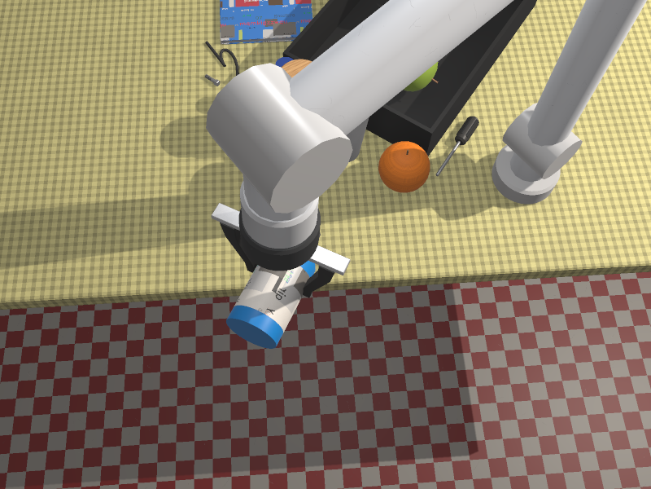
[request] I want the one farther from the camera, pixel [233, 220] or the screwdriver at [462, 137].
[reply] screwdriver at [462, 137]
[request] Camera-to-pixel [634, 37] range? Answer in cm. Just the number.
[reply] 118
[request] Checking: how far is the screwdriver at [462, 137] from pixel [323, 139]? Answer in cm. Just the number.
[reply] 65
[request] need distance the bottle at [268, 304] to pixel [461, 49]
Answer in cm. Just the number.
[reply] 68
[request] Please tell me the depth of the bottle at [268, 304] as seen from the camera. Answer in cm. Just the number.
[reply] 67
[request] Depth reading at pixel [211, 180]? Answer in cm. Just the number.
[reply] 104
